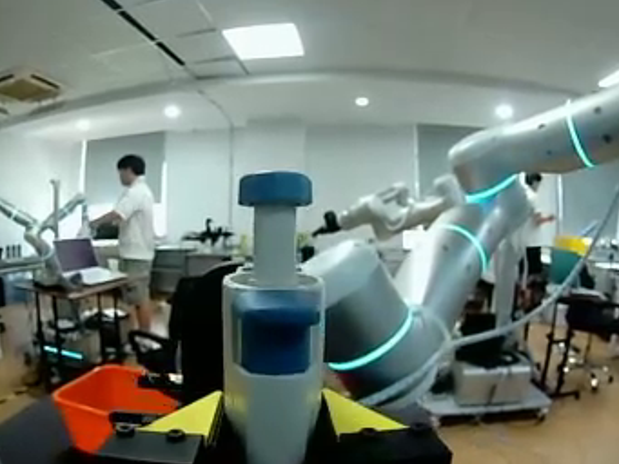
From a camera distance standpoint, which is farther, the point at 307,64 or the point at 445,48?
the point at 307,64

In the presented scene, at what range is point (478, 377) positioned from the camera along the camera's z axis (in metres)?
1.84

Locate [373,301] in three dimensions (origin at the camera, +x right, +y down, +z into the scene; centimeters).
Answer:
(5.7, 6.2, 33.8)

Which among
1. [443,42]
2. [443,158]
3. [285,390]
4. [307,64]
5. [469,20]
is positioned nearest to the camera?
[285,390]

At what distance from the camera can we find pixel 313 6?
96.05 inches

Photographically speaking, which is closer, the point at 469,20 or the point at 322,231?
the point at 322,231

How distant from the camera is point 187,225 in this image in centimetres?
534.9

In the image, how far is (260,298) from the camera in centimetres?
8.5

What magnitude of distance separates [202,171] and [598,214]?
605.9 centimetres

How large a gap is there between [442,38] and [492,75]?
97.3 cm

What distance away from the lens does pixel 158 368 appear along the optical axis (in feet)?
5.61

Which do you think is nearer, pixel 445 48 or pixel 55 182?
pixel 55 182

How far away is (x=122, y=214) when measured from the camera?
269.7 centimetres

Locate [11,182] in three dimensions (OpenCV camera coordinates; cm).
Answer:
(-418.5, -77.8, 425.5)

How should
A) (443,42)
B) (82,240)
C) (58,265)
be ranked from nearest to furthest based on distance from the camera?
(58,265) < (82,240) < (443,42)

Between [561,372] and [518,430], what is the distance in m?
0.58

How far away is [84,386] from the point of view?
47.5cm

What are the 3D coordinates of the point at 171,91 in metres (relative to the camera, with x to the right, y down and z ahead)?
(-1.454, -1.544, 3.788)

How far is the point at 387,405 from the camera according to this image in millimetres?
343

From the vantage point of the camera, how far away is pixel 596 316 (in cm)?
211.9

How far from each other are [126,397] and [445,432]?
1.80m

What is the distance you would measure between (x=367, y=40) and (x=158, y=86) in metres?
2.27

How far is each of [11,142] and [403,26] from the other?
5260 mm
